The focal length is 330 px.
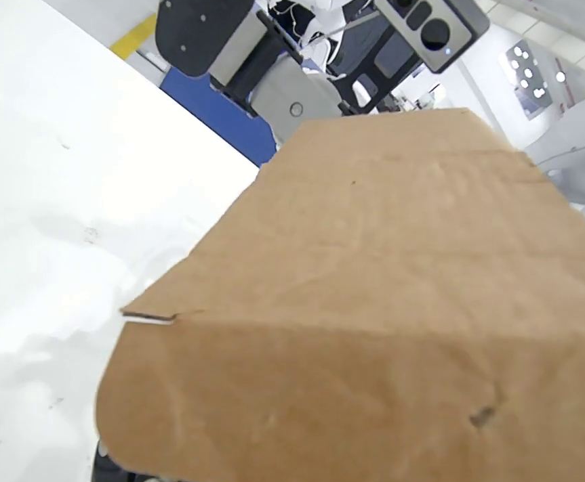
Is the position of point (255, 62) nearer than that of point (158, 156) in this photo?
Yes

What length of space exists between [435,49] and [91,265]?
0.368 metres

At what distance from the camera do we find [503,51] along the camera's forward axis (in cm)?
575.2

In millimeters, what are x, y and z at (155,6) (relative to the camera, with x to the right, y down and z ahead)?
(-1109, -1904, 2702)

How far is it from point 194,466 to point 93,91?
615 millimetres

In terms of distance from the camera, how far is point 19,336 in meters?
0.256

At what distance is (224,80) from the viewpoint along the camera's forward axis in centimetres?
20.1

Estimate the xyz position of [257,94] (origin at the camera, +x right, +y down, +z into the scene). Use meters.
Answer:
(-0.023, -0.093, 0.217)

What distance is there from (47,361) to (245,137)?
1.139m

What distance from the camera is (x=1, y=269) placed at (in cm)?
27.7

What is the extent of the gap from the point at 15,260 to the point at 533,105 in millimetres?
7457

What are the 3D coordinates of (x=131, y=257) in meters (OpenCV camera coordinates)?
(-0.198, 0.020, 0.388)

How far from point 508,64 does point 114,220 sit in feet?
23.704

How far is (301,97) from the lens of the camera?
0.707ft

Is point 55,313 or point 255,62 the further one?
point 55,313

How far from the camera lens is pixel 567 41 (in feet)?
18.022

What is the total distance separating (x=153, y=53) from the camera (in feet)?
7.460

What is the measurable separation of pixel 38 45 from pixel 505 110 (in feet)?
23.026

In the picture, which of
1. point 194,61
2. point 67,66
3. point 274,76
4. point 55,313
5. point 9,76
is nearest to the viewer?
point 194,61

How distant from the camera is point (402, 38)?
0.739 ft

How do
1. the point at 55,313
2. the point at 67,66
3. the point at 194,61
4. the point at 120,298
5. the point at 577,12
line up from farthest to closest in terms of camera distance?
the point at 577,12 → the point at 67,66 → the point at 120,298 → the point at 55,313 → the point at 194,61

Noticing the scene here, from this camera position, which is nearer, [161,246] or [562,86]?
[161,246]

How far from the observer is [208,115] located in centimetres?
122.3
